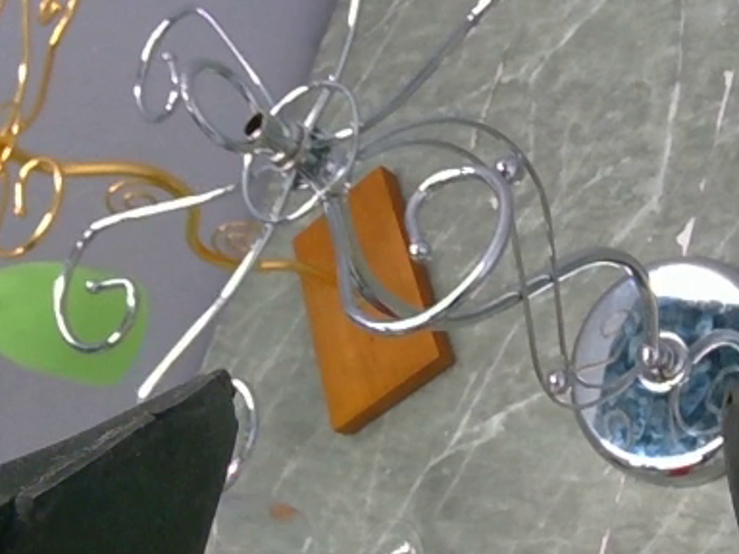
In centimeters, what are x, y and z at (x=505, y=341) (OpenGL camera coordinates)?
(10.4, -4.9, -62.3)

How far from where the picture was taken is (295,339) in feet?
2.636

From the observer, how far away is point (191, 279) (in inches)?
35.93

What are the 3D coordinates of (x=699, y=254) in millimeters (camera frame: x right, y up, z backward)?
(220, 15, -530)

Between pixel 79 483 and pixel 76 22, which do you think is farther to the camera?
pixel 76 22

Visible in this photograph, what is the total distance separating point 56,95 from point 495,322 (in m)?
0.458

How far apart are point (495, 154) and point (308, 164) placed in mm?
415

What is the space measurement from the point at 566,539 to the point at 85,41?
61.7 cm

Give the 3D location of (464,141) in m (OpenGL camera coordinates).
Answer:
(0.085, 0.118, -0.728)

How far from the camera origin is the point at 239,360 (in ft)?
2.793

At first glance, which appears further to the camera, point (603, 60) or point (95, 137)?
point (95, 137)

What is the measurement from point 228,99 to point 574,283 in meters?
0.481

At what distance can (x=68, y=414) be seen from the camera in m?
0.850

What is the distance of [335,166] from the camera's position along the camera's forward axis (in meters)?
0.304

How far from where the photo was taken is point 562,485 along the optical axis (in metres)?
0.546

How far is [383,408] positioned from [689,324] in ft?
0.899

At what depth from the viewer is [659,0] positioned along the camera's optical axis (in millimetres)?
625

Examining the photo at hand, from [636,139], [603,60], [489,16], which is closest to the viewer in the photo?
[636,139]

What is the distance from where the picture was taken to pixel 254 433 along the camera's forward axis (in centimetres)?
78.8

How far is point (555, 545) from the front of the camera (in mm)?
536

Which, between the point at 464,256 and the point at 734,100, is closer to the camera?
the point at 734,100

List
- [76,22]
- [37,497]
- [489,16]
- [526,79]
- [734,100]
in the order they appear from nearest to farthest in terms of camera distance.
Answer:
1. [37,497]
2. [734,100]
3. [526,79]
4. [489,16]
5. [76,22]

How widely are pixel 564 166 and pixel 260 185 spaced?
371 mm
